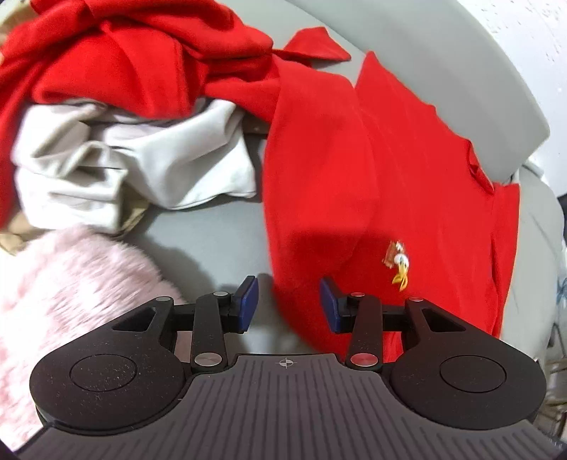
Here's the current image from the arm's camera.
I want to know how far the spot at pixel (260, 432) is from the spot at pixel (208, 248). I need it in centimeters. 14.8 cm
what's the gap in depth from the spot at pixel (260, 432) to the spot at pixel (283, 228)
I need it in centimeters. 15.4 cm
how far away is the spot at pixel (332, 88) from the camera in this shot
I need it in centimeters. 24.4 cm
what depth is the spot at pixel (98, 87) at
I need it in centimeters. 11.3 cm
How far is the spot at pixel (317, 272) from me, looking through this camera (centimeters)? 20.2 cm
